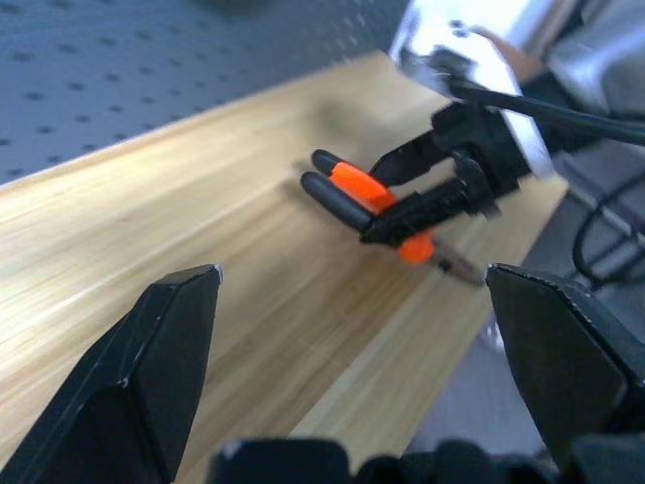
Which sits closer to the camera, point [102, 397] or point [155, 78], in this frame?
Point [102, 397]
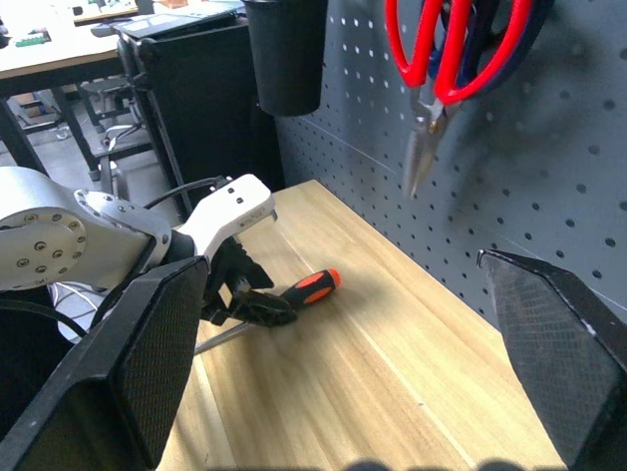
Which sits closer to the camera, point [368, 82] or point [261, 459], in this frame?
Point [261, 459]
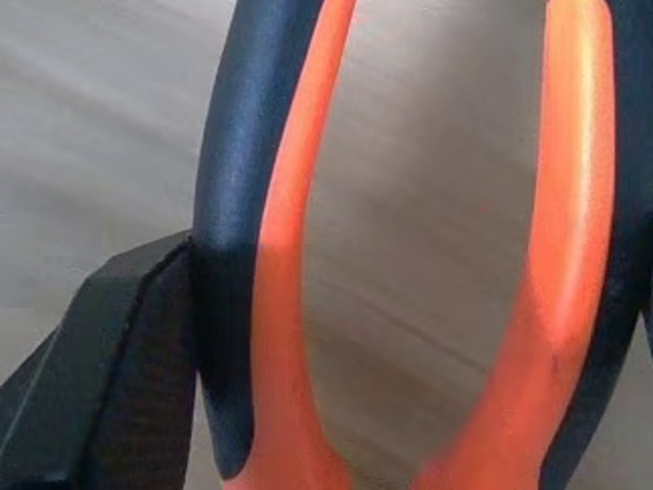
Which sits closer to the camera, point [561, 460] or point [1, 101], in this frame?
Point [561, 460]
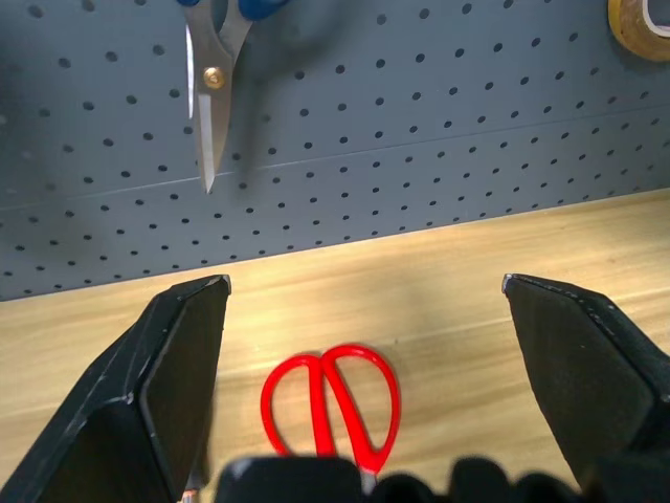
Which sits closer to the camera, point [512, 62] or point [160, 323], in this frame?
Point [160, 323]
